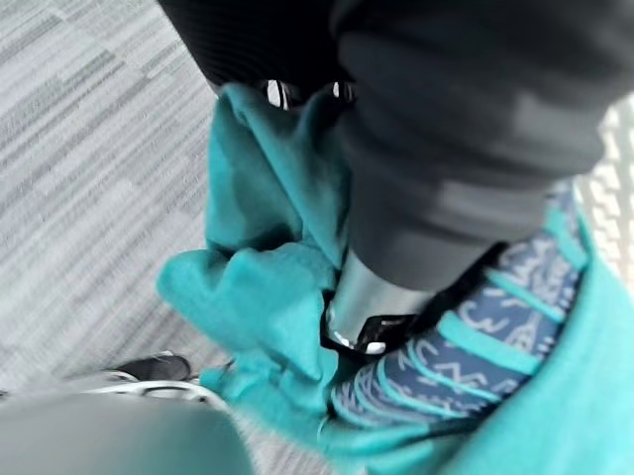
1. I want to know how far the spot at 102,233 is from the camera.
About 0.596 m from the camera.
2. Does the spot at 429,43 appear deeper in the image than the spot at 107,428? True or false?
False.
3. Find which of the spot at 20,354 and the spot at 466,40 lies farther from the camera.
That would be the spot at 20,354.
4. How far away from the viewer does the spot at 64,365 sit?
Roughly 0.521 m from the viewpoint.
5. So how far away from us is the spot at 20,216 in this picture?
It's roughly 0.559 m from the lens.
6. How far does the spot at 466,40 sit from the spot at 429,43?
Looks like 0.008 m.
